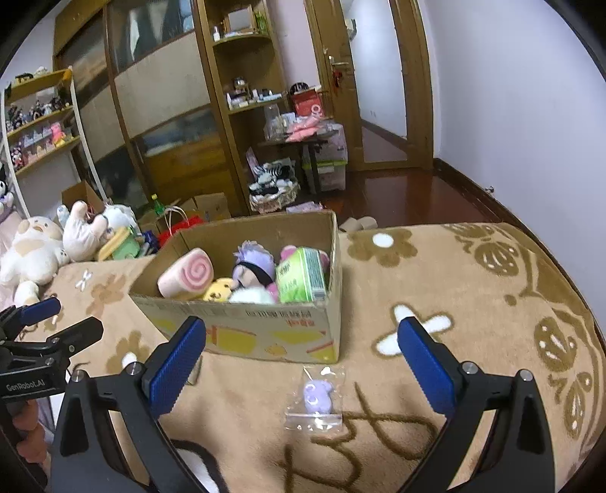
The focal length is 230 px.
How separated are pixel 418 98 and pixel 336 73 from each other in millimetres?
699

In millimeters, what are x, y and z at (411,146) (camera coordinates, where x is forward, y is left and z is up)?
(1684, -932, 895)

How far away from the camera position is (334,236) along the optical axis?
23.8 centimetres

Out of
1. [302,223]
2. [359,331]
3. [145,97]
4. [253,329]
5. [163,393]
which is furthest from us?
[145,97]

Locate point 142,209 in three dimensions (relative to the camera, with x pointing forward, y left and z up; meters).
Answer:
(1.450, 1.205, 0.322)

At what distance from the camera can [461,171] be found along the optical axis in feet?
4.660

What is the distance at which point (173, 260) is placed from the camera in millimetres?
315

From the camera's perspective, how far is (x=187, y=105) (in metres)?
1.002

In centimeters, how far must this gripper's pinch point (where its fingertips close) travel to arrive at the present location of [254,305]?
6.7

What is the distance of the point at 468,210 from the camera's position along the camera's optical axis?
123.4 centimetres

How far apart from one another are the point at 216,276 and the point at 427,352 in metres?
0.362

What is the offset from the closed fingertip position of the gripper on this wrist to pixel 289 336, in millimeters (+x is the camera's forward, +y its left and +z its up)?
(79, 13, -42)

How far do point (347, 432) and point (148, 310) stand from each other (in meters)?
0.254

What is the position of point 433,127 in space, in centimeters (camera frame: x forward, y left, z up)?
(155.8, -111.4, 105.2)

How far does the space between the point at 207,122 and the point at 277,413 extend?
56.51 inches

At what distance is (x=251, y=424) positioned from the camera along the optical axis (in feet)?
0.628

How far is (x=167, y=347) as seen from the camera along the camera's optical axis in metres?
0.076

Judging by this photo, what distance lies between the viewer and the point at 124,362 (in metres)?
0.265

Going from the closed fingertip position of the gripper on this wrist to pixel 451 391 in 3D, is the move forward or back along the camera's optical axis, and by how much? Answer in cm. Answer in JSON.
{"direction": "back", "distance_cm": 7.5}

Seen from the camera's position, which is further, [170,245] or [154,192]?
[154,192]

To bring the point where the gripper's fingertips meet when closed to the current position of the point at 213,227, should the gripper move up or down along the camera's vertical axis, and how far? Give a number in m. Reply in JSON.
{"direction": "up", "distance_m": 0.071}

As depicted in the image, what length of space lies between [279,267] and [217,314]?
0.082m

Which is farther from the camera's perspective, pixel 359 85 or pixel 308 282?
pixel 359 85

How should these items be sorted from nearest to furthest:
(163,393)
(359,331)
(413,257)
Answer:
(163,393)
(359,331)
(413,257)

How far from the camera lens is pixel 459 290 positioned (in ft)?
0.861

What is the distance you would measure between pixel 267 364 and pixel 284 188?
1125 millimetres

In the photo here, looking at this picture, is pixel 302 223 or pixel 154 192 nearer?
pixel 302 223
